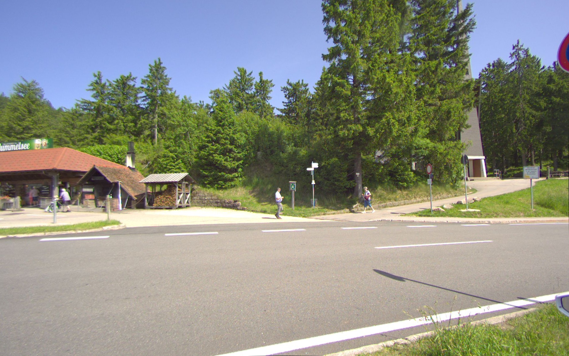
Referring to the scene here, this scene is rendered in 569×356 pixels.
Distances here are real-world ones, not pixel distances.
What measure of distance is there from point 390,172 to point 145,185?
22.4m

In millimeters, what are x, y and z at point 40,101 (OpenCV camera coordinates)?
(-52166, -15981, 61733)

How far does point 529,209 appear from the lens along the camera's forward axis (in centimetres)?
1841

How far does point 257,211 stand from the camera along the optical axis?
20.8m

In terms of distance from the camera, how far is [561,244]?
7.46 m

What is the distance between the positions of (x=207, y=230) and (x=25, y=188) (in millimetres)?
29613

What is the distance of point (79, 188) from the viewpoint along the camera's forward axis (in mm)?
26229

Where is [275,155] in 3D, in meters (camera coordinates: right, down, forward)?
(-1.06, -2.28, 27.53)

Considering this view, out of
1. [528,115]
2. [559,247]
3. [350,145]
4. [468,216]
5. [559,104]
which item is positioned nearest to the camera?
[559,247]

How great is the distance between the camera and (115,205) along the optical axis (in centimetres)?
2350

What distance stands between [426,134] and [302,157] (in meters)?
10.7

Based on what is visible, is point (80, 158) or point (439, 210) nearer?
point (439, 210)

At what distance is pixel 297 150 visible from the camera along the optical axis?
28.3 meters

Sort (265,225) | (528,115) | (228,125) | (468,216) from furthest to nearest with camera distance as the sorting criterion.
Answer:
1. (528,115)
2. (228,125)
3. (468,216)
4. (265,225)

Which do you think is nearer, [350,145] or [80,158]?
[350,145]

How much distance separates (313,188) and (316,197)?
1.63m

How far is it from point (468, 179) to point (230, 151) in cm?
2940

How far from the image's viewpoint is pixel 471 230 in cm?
989

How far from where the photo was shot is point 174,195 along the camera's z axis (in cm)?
2377

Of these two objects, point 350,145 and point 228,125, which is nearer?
point 350,145

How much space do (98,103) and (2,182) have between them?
110 feet

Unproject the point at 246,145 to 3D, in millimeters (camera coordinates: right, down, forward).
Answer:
(-4160, -3461, 30414)

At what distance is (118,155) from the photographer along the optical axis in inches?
1472
